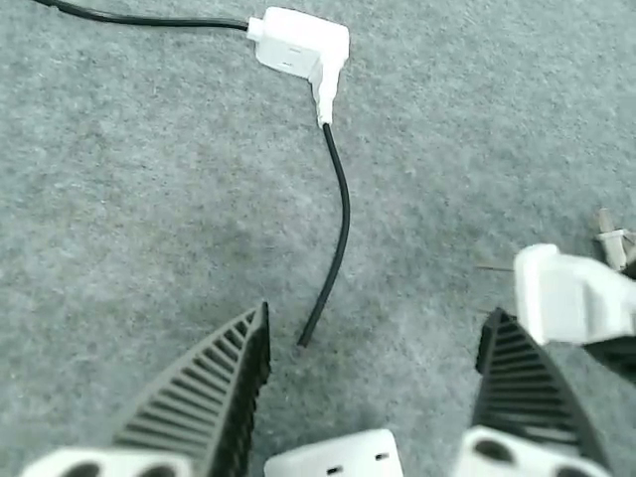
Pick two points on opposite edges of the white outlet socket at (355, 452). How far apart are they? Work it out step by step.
Real span ~ 4.2 cm
Edges: (284, 452), (397, 452)
Span in the image = 397 - 284 = 113 px
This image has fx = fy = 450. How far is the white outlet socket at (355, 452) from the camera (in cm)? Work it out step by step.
Depth = focal length * real span / span in the image = 450 * 4.2 / 113 = 16.7 cm
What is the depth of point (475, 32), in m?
0.383
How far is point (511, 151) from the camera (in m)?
0.320
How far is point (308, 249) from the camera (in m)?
0.218
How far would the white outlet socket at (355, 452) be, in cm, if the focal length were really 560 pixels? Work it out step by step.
Depth = focal length * real span / span in the image = 560 * 4.2 / 113 = 20.8 cm
